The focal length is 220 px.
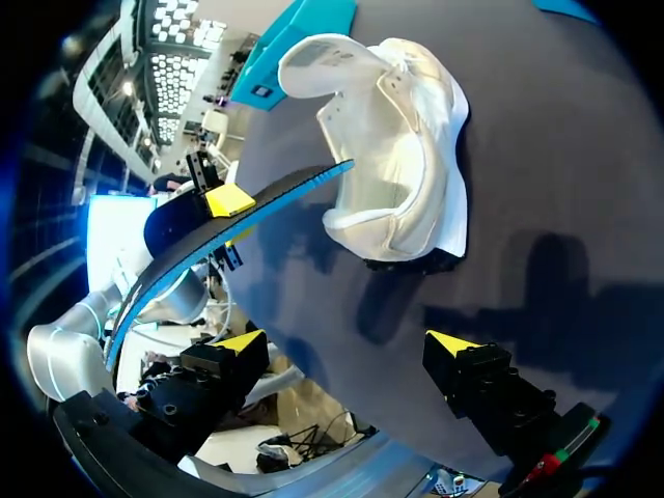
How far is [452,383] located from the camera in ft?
0.230

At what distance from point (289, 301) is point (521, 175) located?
39.9 cm

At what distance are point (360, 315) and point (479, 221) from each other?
0.180 m

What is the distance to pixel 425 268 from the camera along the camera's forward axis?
0.211 meters

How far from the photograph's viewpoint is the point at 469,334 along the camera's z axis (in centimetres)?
17.3

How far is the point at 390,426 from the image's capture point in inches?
8.76

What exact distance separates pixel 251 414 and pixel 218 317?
2257 mm

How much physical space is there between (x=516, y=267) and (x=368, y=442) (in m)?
0.655

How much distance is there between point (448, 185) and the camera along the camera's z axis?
156 mm

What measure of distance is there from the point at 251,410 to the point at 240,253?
256.6cm

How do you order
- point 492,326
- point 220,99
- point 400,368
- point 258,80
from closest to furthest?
point 492,326 → point 400,368 → point 258,80 → point 220,99

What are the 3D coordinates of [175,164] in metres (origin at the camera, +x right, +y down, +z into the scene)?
(-5.541, -2.935, 5.005)

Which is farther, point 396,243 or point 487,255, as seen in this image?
point 487,255

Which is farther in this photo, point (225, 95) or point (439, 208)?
point (225, 95)

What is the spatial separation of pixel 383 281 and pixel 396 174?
121 mm

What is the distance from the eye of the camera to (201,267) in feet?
7.181

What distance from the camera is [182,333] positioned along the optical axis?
3.134 metres

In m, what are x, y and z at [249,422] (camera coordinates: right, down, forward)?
(-1.267, 2.185, 2.005)

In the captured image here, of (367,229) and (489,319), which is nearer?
(367,229)

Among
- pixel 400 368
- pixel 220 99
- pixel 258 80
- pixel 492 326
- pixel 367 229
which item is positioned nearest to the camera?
pixel 367 229

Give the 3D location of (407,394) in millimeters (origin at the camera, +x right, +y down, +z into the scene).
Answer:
(72, 166, 213)

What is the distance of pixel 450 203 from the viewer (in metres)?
0.162

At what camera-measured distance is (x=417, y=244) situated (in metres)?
0.145
